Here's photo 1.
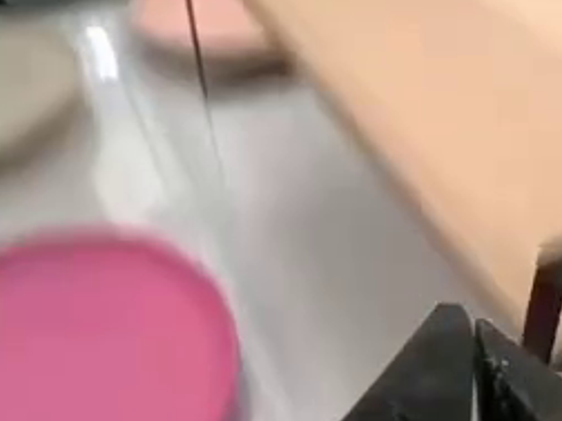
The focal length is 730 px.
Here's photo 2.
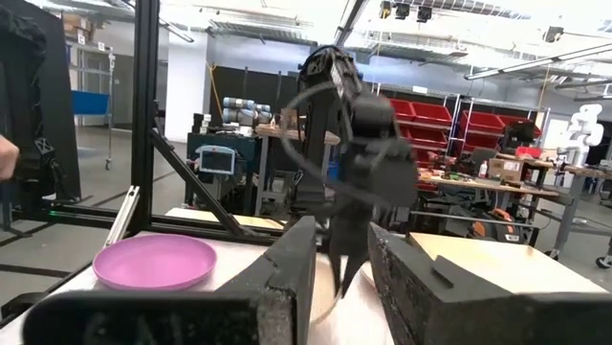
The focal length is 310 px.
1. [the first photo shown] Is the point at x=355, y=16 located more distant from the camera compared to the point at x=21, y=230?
no
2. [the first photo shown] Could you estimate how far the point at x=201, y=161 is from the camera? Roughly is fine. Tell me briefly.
About 48 centimeters.
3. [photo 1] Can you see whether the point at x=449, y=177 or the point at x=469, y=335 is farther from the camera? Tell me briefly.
The point at x=449, y=177 is farther.
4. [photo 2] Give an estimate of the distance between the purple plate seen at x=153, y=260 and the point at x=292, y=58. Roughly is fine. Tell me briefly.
Estimated: 480 centimeters.
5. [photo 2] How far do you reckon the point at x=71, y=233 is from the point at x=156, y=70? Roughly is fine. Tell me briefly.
I get 251 centimeters.
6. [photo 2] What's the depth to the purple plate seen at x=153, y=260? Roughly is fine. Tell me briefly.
Maybe 55 centimeters.
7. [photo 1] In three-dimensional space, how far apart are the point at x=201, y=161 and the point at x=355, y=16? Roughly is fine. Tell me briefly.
Close to 20 centimeters.
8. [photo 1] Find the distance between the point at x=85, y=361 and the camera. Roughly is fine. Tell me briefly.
The camera is 36 centimeters from the point at x=85, y=361.
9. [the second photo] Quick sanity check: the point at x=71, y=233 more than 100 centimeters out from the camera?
yes
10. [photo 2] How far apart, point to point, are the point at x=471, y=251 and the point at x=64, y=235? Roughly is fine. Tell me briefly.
Best guess: 293 centimeters.
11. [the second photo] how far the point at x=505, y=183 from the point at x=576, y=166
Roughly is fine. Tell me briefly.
They're about 59 centimeters apart.
